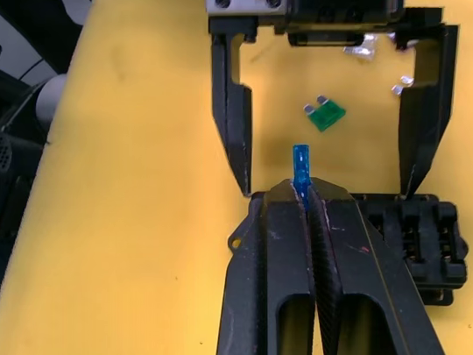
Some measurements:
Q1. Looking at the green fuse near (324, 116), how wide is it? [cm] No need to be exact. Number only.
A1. 2

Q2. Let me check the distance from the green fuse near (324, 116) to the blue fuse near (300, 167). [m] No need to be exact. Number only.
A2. 0.10

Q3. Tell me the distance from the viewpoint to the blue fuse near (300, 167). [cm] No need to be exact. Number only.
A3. 10

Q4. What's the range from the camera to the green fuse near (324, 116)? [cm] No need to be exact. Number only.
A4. 19

